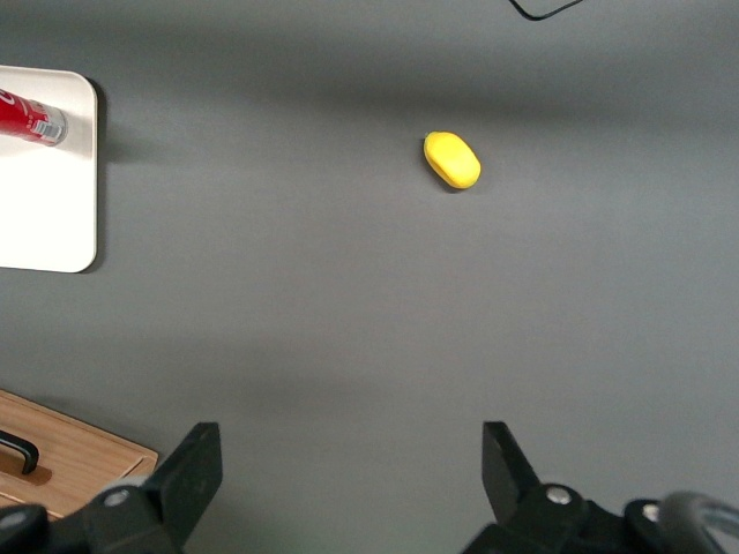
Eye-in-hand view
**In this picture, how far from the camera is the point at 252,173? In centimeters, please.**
Depth: 56.6cm.

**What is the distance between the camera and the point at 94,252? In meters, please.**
The camera is 0.574m from the point at 94,252.

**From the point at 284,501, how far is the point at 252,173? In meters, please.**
0.450m

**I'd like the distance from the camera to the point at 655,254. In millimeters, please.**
That's 599mm.

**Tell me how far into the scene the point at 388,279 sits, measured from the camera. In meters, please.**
It's roughly 0.594m from the lens.

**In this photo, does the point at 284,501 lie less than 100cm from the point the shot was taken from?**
yes

